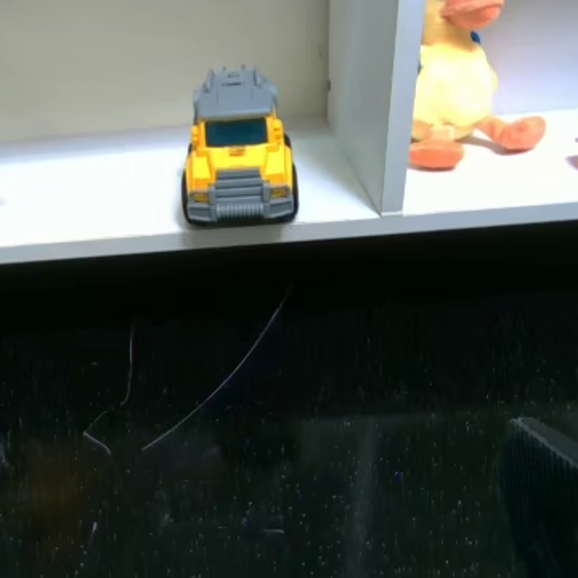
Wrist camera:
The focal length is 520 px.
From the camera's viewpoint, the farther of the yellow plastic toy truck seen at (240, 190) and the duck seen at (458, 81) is the duck.
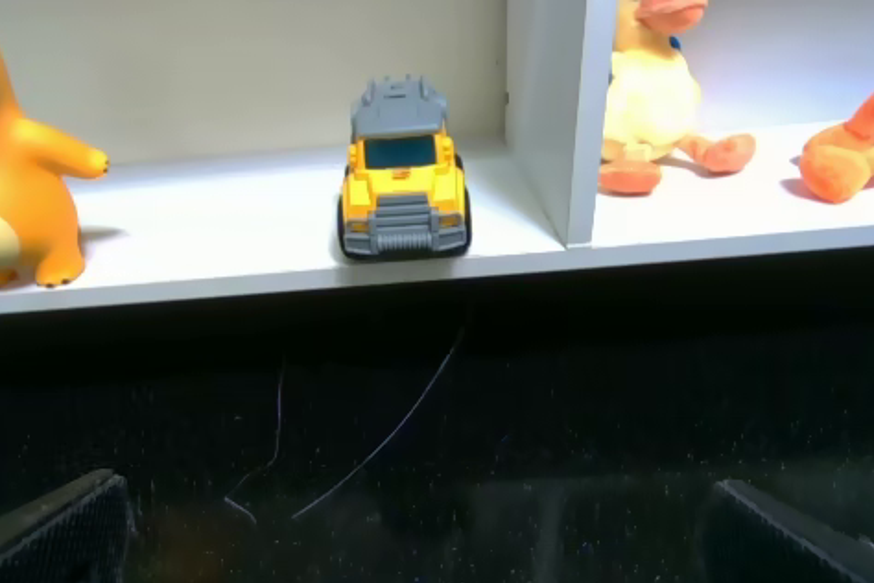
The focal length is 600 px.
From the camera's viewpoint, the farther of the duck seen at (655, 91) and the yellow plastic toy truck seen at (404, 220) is the duck.
